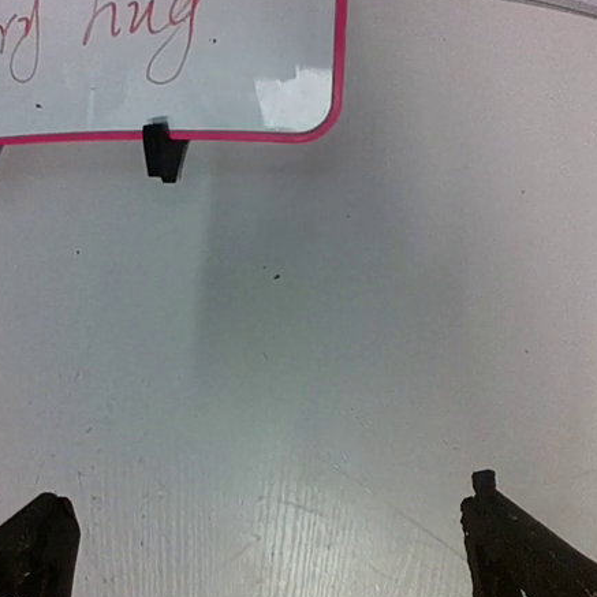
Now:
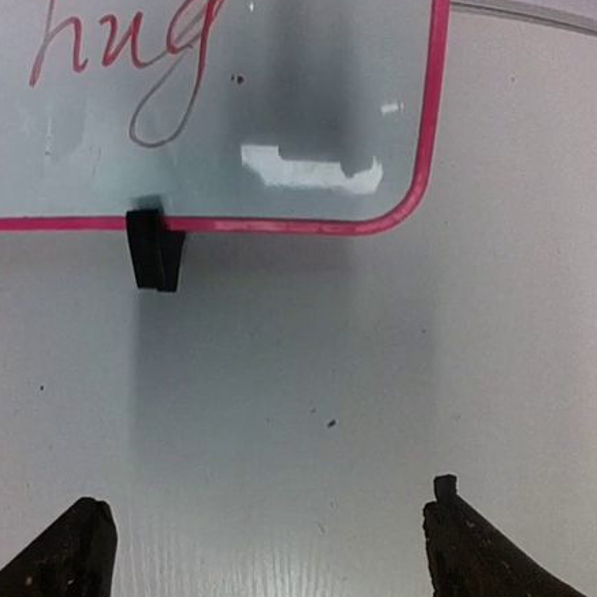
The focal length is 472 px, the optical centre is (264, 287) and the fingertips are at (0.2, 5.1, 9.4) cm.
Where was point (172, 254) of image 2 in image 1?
[174, 156]
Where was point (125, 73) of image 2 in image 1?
[143, 37]
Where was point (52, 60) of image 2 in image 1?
[97, 29]
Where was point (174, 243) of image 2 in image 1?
[175, 149]
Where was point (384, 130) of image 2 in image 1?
[312, 72]
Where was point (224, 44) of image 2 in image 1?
[205, 18]
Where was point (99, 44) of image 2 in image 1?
[127, 19]
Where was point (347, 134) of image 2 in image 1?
[288, 75]
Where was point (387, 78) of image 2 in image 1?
[311, 38]
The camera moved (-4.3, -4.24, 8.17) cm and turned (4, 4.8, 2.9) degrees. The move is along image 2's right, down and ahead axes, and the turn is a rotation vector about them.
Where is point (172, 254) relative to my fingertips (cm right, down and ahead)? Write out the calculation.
Match in image 1: (174, 156)
Lens distortion: too large to triangulate
Depth by eye ≈ 18.6 cm
Right of the camera = (x - centre x) × depth / focal length = (172 - 264) × 18.6 / 472 = -3.6 cm
Down from the camera = (y - centre y) × depth / focal length = (254 - 287) × 18.6 / 472 = -1.3 cm
Offset = (right, down, depth) - fingertips = (-3.6, -1.3, 18.6) - (0.2, 5.1, 9.4) = (-3.8, -6.4, 9.2) cm
Between the fingers? no
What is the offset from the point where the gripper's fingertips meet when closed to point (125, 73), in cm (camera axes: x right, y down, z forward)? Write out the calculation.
Match in image 1: (143, 37)
Lens distortion: too large to triangulate
Depth by eye ≈ 14.9 cm
Right of the camera ≈ -4.9 cm
Down from the camera ≈ -7.5 cm
Offset = (right, down, depth) - fingertips = (-4.9, -7.5, 14.9) - (0.2, 5.1, 9.4) = (-5.1, -12.6, 5.5) cm
Between the fingers? no
